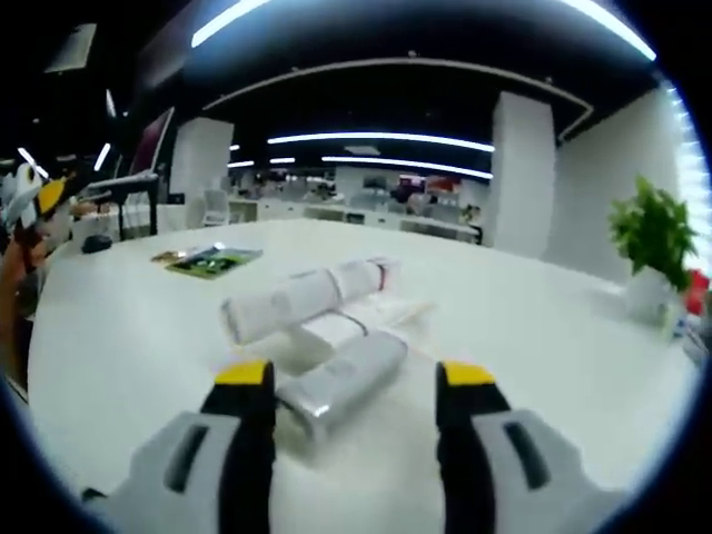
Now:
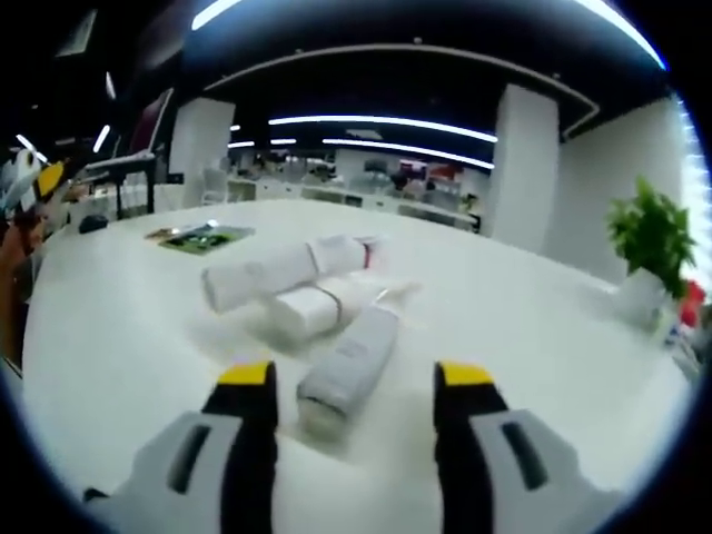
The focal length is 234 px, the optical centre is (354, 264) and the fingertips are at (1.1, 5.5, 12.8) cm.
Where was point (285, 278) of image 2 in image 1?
[309, 307]
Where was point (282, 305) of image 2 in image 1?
[308, 334]
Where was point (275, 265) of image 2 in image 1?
[298, 294]
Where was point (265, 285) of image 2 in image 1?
[289, 314]
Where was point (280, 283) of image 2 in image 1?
[304, 311]
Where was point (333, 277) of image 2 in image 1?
[354, 302]
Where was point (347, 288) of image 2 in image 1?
[369, 312]
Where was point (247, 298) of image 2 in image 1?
[271, 329]
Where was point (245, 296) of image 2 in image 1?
[269, 327]
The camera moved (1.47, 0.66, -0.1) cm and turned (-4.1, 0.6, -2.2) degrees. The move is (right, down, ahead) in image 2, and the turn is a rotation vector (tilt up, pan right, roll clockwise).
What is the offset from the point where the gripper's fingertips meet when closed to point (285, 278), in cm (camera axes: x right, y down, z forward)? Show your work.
Same point in image 1: (309, 307)
Lens distortion: small
Corrected for the turn = (309, 307) rotated by (4.1, -0.6, 2.2) degrees = (306, 288)
Shift in x = 306 - 285 = 21 px
Pixels from centre = 306 - 354 = -48 px
Depth = (focal length * move right - pixels from centre * move ahead) / shift = (234 * 1.47 - (-48) * (-0.1)) / 21 = (343.98 - 4.8) / 21 = 339.18 / 21 = 16.2 cm
Right of the camera ~ -4.9 cm
Down from the camera ~ 1.0 cm
From the fingertips = (right, down, depth) - fingertips = (-4.9, 1.0, 16.2) - (1.1, 5.5, 12.8) = (-6.0, -4.5, 3.4) cm
Between the fingers? no
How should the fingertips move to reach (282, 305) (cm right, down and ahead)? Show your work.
Same point in image 1: (308, 334)
Lens distortion: small
Corrected for the turn = (308, 334) rotated by (4.1, -0.6, 2.2) degrees = (304, 314)
Shift in x = 304 - 282 = 22 px
Pixels from centre = 304 - 354 = -50 px
Depth = (focal length * move right - pixels from centre * move ahead) / shift = (234 * 1.47 - (-50) * (-0.1)) / 22 = (343.98 - 5) / 22 = 338.98 / 22 = 15.4 cm
Right of the camera ~ -5.0 cm
Down from the camera ~ 2.9 cm
From the fingertips = (right, down, depth) - fingertips = (-5.0, 2.9, 15.4) - (1.1, 5.5, 12.8) = (-6.1, -2.6, 2.6) cm
Between the fingers? no
